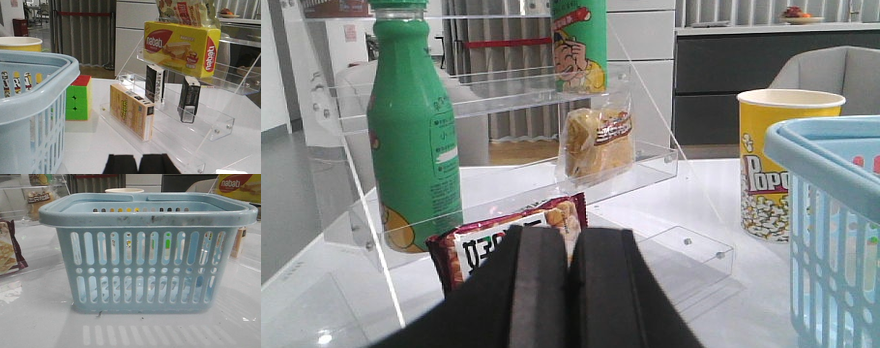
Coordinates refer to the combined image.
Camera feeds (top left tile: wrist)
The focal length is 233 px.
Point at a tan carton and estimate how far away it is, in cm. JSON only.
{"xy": [131, 112], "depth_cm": 50.9}
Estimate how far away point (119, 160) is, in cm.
10.7
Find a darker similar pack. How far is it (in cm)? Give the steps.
Location: (189, 99)
Edges: (184, 122), (193, 77)
Span in pixels = sqrt((193 - 184)^2 + (122 - 77)^2) = 46 px
Actual span: about 8.1 cm
Depth = focal length * actual span / span in pixels = 233 * 8.1 / 46 = 41.0 cm
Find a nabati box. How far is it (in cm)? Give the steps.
Location: (182, 45)
Edges: (177, 71), (183, 24)
Span in pixels = sqrt((183 - 177)^2 + (71 - 24)^2) = 47 px
Actual span: about 9.3 cm
Depth = focal length * actual span / span in pixels = 233 * 9.3 / 47 = 46.1 cm
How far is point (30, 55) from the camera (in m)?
0.381
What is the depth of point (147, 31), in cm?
56.1
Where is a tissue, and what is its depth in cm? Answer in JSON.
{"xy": [155, 83], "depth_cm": 49.1}
